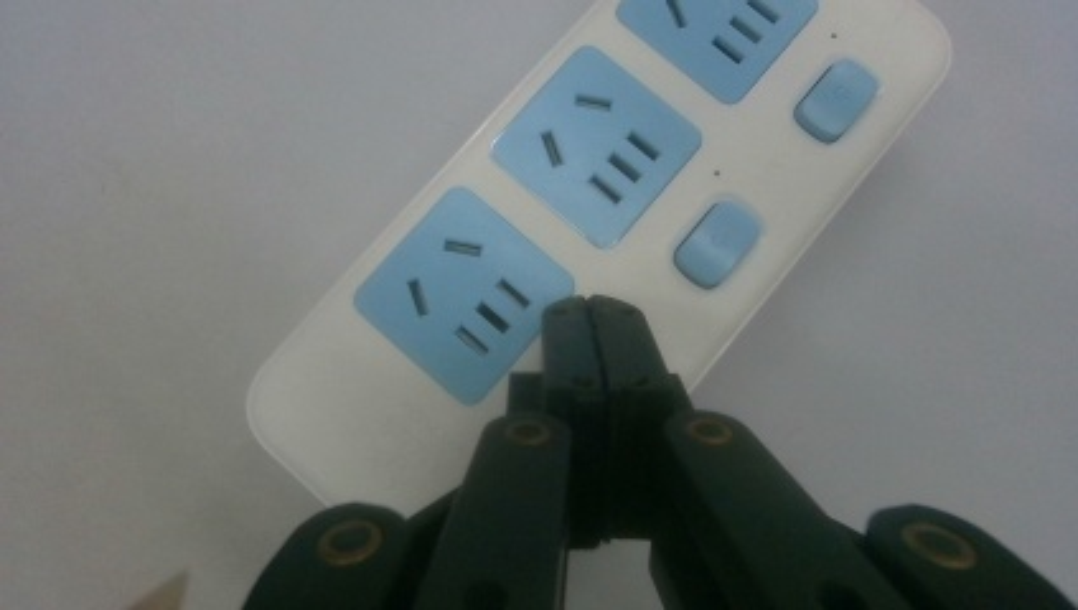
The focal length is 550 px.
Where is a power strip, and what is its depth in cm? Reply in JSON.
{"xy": [644, 184], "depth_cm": 11.7}
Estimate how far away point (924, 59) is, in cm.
12.2
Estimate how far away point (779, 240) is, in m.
0.12
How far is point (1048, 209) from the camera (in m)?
0.15
